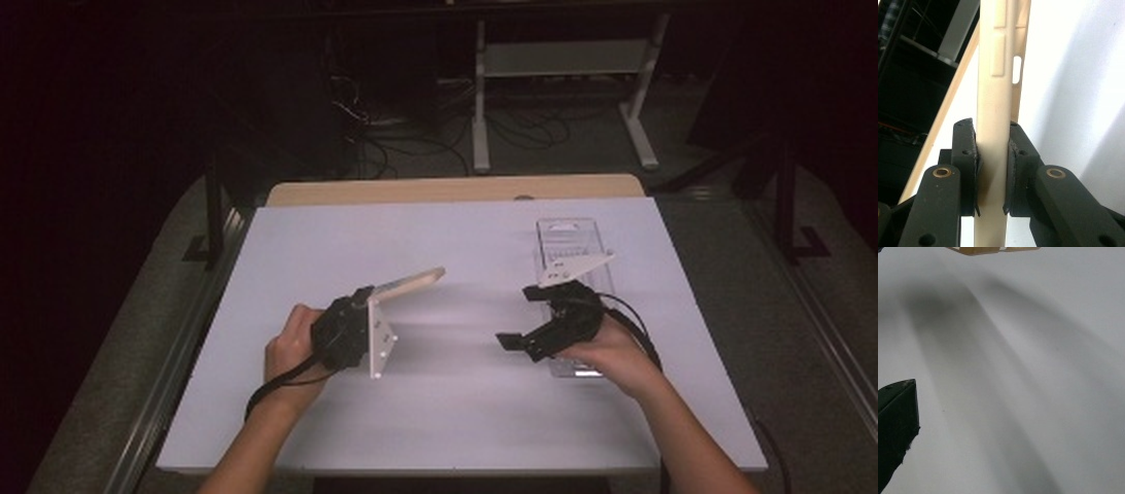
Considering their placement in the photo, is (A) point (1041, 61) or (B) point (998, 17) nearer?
(B) point (998, 17)

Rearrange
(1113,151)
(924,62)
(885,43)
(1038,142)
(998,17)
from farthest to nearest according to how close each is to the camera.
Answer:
(924,62)
(885,43)
(1038,142)
(1113,151)
(998,17)

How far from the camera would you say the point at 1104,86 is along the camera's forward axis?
0.636 ft

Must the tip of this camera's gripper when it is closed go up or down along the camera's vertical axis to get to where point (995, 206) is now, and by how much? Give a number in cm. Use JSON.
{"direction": "down", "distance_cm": 2.5}

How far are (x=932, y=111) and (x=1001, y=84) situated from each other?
4.778 ft

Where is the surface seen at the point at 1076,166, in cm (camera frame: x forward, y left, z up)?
(18.9, -5.8, -3.4)

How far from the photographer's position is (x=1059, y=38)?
0.251m

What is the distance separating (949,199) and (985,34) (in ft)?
0.188

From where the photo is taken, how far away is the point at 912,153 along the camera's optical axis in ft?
4.226

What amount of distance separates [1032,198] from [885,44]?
3.913 ft

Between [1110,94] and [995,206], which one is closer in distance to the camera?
[995,206]

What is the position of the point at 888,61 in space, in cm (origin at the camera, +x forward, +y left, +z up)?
(97.4, 52.5, 29.2)

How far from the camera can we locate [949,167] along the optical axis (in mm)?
74

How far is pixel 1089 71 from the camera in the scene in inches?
8.24

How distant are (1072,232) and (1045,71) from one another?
21.6 centimetres

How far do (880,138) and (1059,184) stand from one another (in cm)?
130.3

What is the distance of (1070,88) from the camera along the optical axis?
21.9 cm

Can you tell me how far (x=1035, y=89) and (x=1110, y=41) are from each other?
7.9 cm

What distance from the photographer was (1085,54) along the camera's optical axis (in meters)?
0.219

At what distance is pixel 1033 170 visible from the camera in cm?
8.3

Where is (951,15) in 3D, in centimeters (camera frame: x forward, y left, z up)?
(171.5, 39.4, 84.8)

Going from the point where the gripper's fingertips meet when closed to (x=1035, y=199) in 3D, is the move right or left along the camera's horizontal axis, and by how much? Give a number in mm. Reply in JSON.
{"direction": "right", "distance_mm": 20}

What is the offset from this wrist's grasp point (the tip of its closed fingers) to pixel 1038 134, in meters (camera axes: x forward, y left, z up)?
(0.116, -0.044, -0.003)

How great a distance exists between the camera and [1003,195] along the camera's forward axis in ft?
0.291

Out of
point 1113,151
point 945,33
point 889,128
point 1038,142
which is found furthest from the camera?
point 945,33

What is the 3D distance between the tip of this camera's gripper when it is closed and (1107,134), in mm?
109

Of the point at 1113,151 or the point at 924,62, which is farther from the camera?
the point at 924,62
